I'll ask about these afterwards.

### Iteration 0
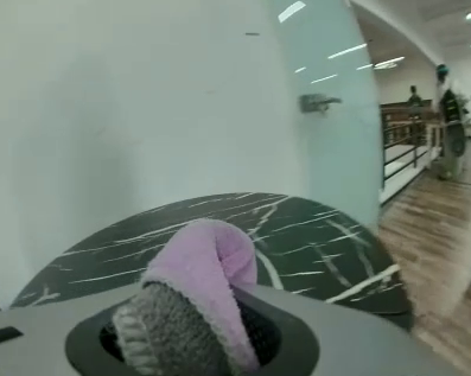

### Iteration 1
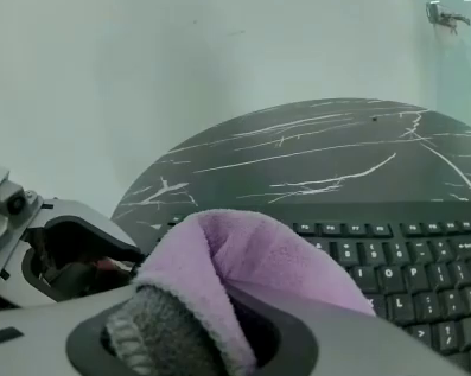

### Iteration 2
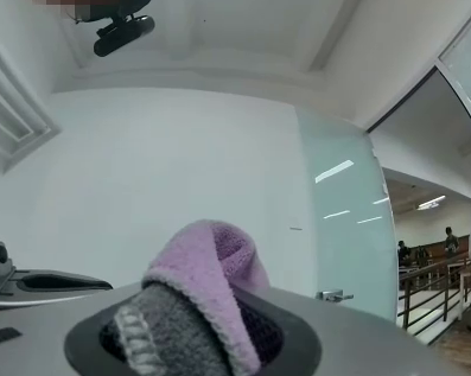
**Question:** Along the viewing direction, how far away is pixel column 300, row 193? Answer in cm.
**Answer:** about 121.9 cm

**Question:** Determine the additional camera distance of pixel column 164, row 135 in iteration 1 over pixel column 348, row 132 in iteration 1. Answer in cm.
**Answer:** about 31.5 cm

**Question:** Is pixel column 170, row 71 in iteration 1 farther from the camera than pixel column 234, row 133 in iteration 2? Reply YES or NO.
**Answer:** NO

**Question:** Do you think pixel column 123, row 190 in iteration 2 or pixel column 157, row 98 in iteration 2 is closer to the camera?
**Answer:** pixel column 123, row 190 in iteration 2

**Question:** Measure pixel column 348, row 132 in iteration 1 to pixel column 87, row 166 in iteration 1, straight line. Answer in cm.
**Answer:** about 97.1 cm

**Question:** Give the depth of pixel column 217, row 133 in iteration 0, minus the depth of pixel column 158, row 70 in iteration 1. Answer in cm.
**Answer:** 20.3 cm

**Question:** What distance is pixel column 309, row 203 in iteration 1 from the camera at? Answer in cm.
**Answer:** about 19.3 cm

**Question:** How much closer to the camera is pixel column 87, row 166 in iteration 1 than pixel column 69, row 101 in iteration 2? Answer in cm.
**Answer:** 43.6 cm

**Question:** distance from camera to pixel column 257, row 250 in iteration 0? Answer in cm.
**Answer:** about 33.1 cm

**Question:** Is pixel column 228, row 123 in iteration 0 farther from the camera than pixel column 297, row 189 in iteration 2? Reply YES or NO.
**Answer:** NO

